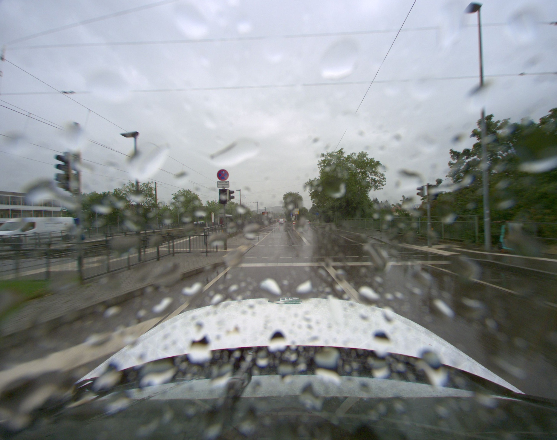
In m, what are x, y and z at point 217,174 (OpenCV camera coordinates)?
(-3.19, -2.16, 10.27)

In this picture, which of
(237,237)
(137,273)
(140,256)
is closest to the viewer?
(137,273)

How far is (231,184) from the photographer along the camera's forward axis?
1054 centimetres

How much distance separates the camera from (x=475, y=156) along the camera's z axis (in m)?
17.8

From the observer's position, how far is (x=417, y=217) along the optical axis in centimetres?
1542

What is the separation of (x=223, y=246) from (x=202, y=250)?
49.8 inches

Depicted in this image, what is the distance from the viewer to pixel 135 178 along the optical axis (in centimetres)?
731

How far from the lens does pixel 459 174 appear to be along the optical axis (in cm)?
1653

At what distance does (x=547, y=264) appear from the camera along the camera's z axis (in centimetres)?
573

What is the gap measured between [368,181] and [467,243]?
24979mm

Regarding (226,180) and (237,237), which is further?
(237,237)

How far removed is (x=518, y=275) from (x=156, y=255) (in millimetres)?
10999

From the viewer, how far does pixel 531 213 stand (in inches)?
347

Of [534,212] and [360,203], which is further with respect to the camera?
[360,203]

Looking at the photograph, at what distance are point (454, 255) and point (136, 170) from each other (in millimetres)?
12176

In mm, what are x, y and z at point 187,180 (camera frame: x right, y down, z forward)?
(-4612, -1831, 10104)

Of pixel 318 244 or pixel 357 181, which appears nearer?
pixel 357 181

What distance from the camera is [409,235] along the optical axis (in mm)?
14722

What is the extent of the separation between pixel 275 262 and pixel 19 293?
5.85 meters

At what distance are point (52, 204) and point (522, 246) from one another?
116132mm

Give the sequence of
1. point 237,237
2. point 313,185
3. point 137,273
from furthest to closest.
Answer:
point 313,185, point 237,237, point 137,273

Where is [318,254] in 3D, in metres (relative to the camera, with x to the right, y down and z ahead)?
(1.54, 1.52, 8.89)

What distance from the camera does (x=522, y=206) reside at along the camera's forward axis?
36.9ft
